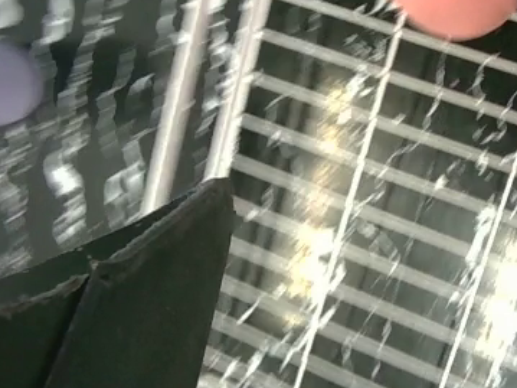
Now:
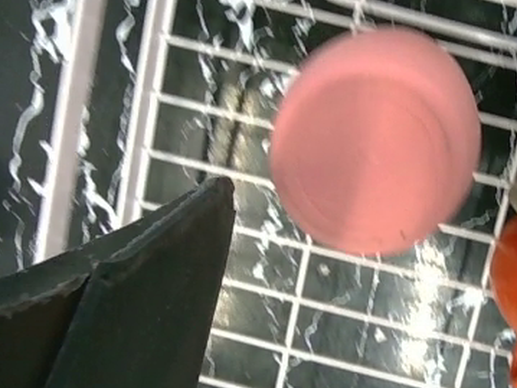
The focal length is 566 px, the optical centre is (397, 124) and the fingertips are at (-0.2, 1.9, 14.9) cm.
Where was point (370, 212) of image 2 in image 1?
out of view
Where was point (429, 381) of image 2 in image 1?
[479, 228]
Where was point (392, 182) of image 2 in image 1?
out of view
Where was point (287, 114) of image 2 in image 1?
out of view
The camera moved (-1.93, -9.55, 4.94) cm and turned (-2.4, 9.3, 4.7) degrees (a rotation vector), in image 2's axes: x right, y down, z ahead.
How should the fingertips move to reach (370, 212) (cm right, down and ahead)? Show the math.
Same point in image 1: out of view, so can't triangulate
Depth ≈ 15.0 cm
Right of the camera = (x − centre x) × depth ÷ focal length = (370 − 397) × 15.0 ÷ 566 = -0.7 cm
Down from the camera = (y − centre y) × depth ÷ focal length = (212 − 124) × 15.0 ÷ 566 = 2.3 cm
Offset = (right, down, depth) − fingertips = (-0.7, 2.3, 15.0) − (-0.2, 1.9, 14.9) = (-0.5, 0.4, 0.1) cm
Between the fingers? yes
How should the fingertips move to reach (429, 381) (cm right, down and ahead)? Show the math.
Same point in image 1: (479, 228)
Lens distortion: small
Without the rotation = (479, 228) rotated by (2.4, -9.3, -4.7) degrees = (394, 199)
Disparity in y = 199 − 381 = -182 px
Pixels from centre = 199 − 124 = 75 px
Depth = (focal length × move down − pixels from centre × move ahead) ÷ disparity = (566 × (-9.55) − 75 × 4.94) ÷ (-182) = (-5405.3 − 370.5) ÷ (-182) = -5775.8 ÷ (-182) = 31.7 cm
Right of the camera = (x − centre x) × depth ÷ focal length = (429 − 397) × 31.7 ÷ 566 = 1.8 cm
Down from the camera = (y − centre y) × depth ÷ focal length = (381 − 124) × 31.7 ÷ 566 = 14.4 cm
Offset = (right, down, depth) − fingertips = (1.8, 14.4, 31.7) − (-0.2, 1.9, 14.9) = (2.0, 12.5, 16.8) cm
Between the fingers? no
